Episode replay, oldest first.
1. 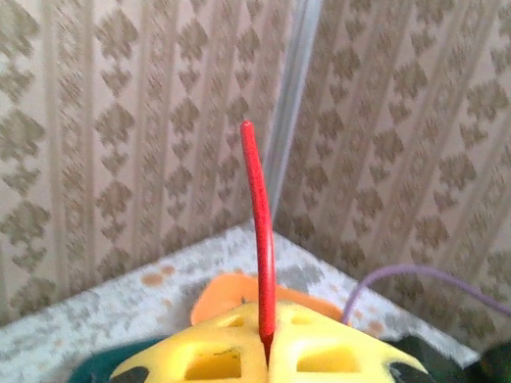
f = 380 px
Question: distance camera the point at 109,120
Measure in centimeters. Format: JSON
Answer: {"result_cm": 59.4}

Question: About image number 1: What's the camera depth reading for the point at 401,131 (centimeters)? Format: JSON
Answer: {"result_cm": 75.1}

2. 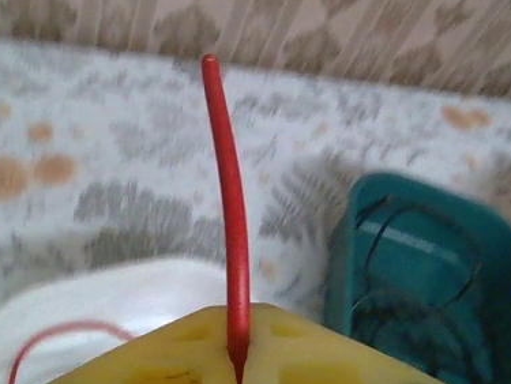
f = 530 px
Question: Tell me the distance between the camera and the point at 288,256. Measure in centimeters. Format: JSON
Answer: {"result_cm": 43.5}

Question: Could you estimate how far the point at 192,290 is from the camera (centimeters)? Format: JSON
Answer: {"result_cm": 33.6}

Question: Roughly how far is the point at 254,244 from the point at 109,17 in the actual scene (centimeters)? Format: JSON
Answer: {"result_cm": 25.3}

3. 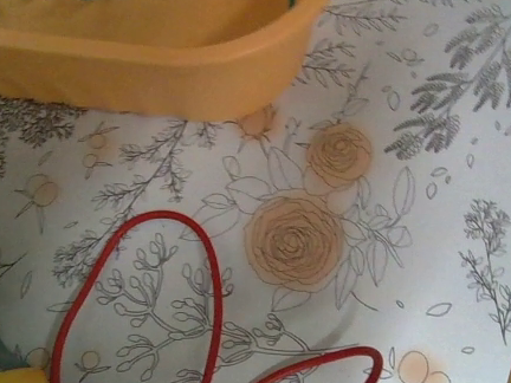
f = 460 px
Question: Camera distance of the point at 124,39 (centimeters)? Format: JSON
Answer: {"result_cm": 20.8}

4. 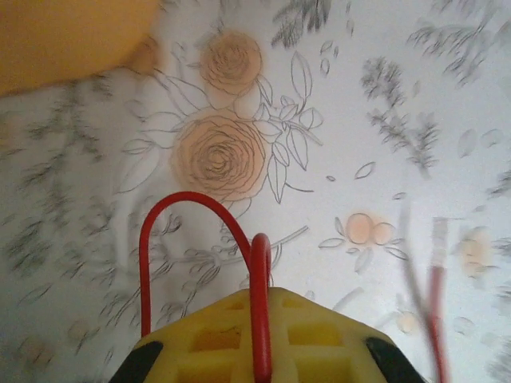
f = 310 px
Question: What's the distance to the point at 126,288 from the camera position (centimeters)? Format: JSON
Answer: {"result_cm": 12.5}

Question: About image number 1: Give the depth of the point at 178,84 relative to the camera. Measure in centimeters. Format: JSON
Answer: {"result_cm": 66.4}

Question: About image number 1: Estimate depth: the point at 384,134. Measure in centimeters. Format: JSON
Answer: {"result_cm": 77.5}

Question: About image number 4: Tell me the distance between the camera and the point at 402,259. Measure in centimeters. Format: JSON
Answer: {"result_cm": 12.7}

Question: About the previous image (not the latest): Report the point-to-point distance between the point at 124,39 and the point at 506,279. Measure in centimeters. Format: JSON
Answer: {"result_cm": 18.8}

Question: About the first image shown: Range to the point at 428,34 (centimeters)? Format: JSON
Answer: {"result_cm": 67.6}

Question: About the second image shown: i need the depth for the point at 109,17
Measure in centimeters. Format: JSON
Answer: {"result_cm": 48.5}

